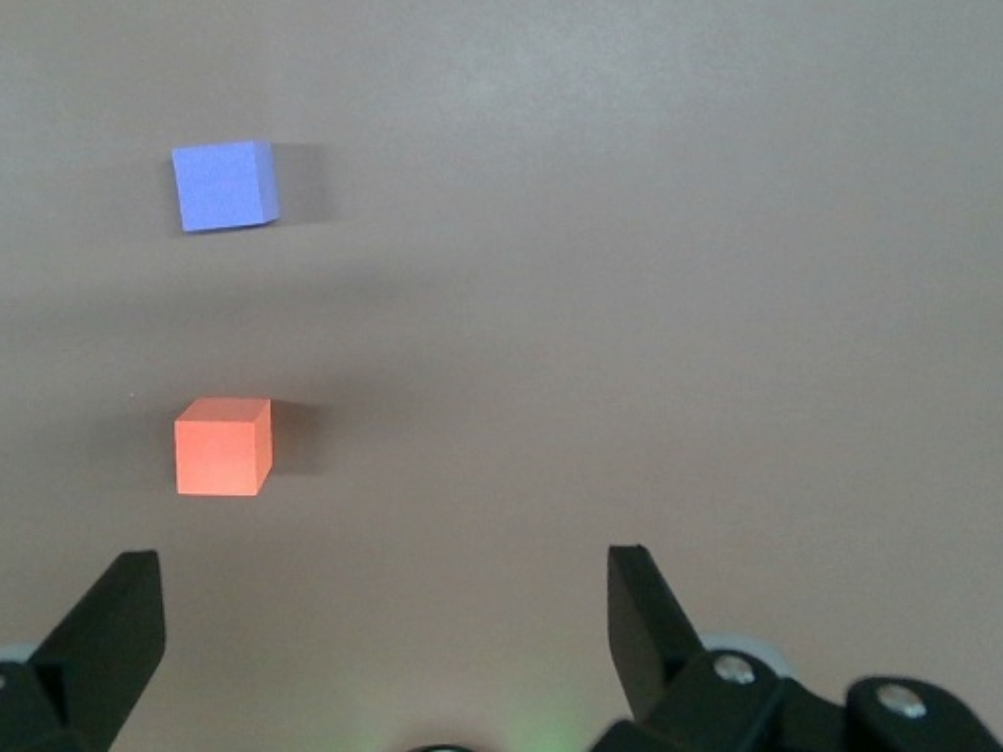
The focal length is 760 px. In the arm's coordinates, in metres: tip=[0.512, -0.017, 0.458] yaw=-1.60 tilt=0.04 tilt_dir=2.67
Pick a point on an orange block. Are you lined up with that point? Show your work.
Orange block: pixel (224, 449)
Where the gripper would land: (427, 271)
Error right in the picture ≈ -0.156 m
Error up in the picture ≈ -0.128 m
Picture right, in the arm's axes = (cos(yaw), sin(yaw)) = (cos(-1.60), sin(-1.60)) = (-0.029, -1.000)
Picture up, in the arm's axes = (-sin(yaw), cos(yaw)) = (1.000, -0.029)
Move = error right × picture right + error up × picture up = -0.156 × (-0.029, -1.000) + (-0.128) × (1.000, -0.029) = (-0.123, 0.160) m
New position = tip + move = (0.512, -0.017) + (-0.123, 0.160) = (0.389, 0.143) m
Distance to move = √((-0.123)² + 0.160²) = 0.202 m
Lined up (within 0.02 m)? 0.202 ≥ 0.02, so no
